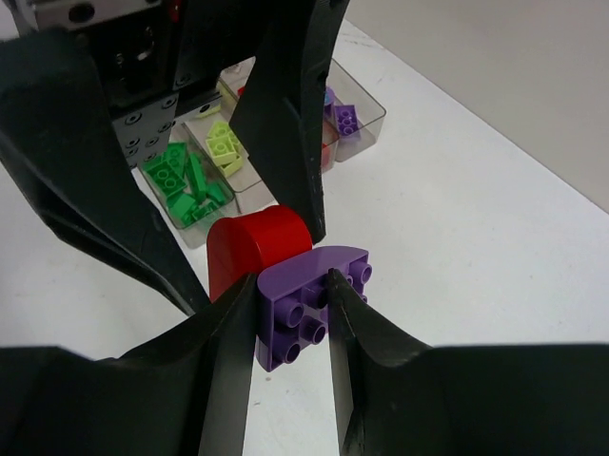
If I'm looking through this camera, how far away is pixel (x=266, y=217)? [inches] Approximately 6.6 inches.
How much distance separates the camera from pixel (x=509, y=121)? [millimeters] It's 547 millimeters away.
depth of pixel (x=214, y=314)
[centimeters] 9.8 centimeters from the camera.
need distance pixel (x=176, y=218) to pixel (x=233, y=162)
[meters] Around 0.108 meters.
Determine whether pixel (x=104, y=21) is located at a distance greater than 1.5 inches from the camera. Yes
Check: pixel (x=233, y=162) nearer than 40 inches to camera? Yes
